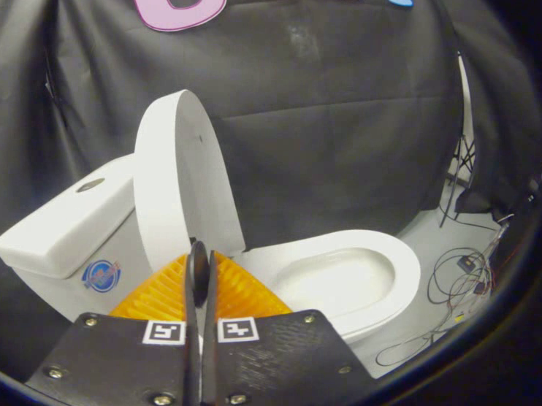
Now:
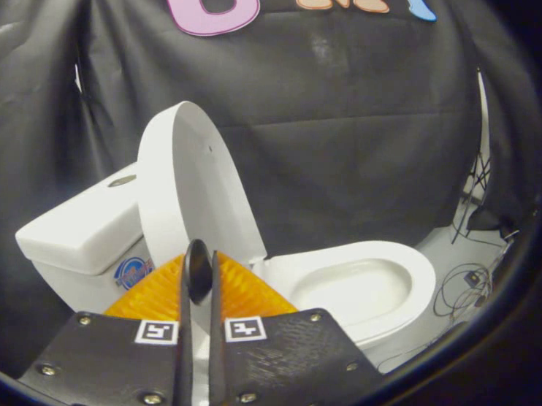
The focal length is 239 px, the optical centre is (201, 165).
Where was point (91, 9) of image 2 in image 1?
[59, 12]
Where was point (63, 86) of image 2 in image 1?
[34, 92]
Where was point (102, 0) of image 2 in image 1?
[70, 2]
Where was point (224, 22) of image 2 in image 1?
[191, 16]
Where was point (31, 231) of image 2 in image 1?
[7, 239]
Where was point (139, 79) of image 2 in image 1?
[108, 78]
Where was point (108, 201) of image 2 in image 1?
[76, 206]
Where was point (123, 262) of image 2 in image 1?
[89, 265]
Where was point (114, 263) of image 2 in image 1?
[81, 267]
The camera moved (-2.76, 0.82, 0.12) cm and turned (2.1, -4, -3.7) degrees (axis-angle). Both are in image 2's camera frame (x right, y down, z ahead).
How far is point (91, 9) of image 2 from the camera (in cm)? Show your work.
Match in image 1: (59, 12)
Lens distortion: too large to triangulate
Estimated depth ≈ 56.3 cm
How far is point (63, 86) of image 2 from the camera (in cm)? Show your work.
Match in image 1: (34, 92)
Lens distortion: too large to triangulate
Estimated depth ≈ 52.5 cm
